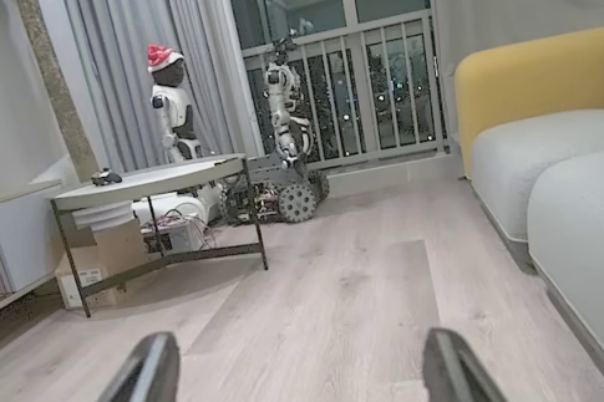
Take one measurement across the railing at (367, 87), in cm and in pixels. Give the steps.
Real size: about 80.5 cm
Opposite edges: (357, 27), (380, 158)
Size in the image = sqrt((380 - 357)^2 + (158 - 27)^2) = 133 px
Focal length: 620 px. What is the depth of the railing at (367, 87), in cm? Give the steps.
Distance from the camera = focal length * real size / size in the image = 620 * 80.5 / 133 = 375.3 cm
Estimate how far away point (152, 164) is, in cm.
362.7
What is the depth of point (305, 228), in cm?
294.6
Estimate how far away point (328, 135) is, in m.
3.859
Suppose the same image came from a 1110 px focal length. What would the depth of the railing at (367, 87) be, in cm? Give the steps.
Distance from the camera = focal length * real size / size in the image = 1110 * 80.5 / 133 = 671.8 cm
